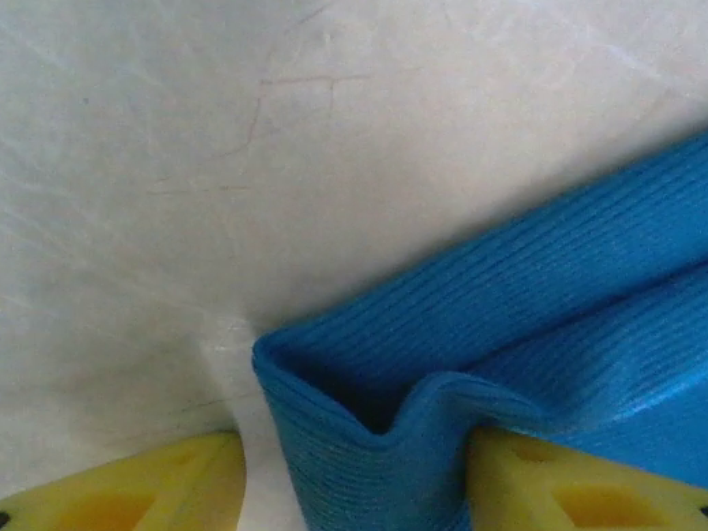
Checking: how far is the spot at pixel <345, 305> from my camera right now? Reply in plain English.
The depth is 3.2 in.

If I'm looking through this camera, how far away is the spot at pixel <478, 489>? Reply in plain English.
3.3 in or so.

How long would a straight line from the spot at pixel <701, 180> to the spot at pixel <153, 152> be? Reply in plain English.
About 3.1 in.

